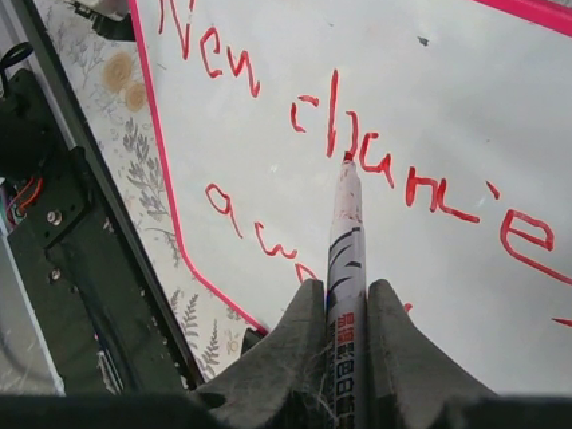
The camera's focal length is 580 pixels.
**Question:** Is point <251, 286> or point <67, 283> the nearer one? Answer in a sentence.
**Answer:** Point <251, 286> is the nearer one.

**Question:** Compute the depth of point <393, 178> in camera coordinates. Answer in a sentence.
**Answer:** It's about 23.5 cm away.

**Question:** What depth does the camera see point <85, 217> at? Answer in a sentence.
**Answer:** It's 56.9 cm away.

